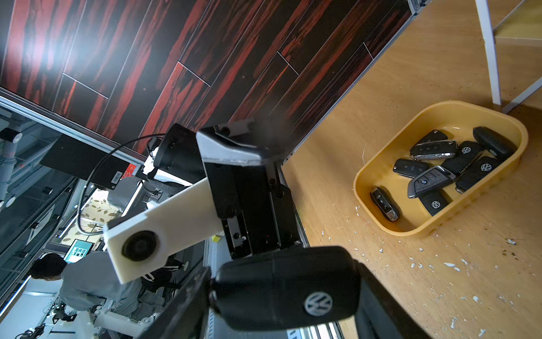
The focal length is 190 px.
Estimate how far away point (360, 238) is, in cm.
43.3
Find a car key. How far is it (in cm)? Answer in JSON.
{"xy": [478, 170], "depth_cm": 31.7}
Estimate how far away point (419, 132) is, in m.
0.405
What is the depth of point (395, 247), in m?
0.375
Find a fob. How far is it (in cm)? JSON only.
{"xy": [379, 197], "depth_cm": 41.9}
